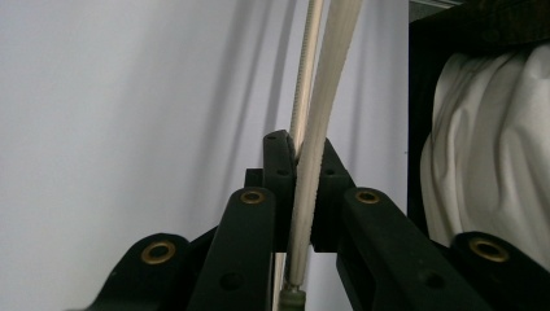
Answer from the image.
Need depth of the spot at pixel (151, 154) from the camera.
18.7 centimeters
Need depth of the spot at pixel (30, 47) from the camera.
20.5 centimeters
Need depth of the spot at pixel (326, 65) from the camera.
6.2 centimeters
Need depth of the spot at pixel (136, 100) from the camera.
19.8 centimeters
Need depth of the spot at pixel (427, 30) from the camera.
31.1 centimeters
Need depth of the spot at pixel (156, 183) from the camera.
18.1 centimeters
